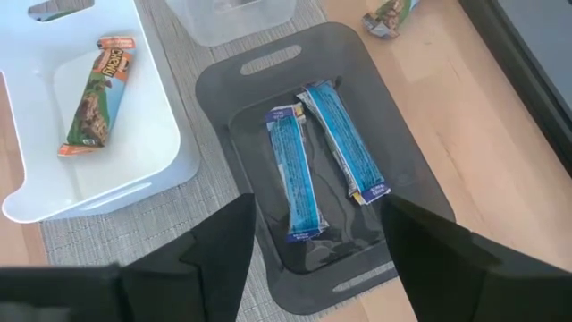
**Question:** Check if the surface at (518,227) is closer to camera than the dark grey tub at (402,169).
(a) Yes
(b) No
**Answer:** b

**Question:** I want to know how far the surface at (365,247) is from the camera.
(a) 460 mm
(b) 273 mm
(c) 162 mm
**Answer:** b

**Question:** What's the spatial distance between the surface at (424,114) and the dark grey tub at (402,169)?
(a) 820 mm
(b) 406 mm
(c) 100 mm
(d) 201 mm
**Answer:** c

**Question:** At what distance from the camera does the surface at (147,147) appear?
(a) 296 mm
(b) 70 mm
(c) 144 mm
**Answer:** a

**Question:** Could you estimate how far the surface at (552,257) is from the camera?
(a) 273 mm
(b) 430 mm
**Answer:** a

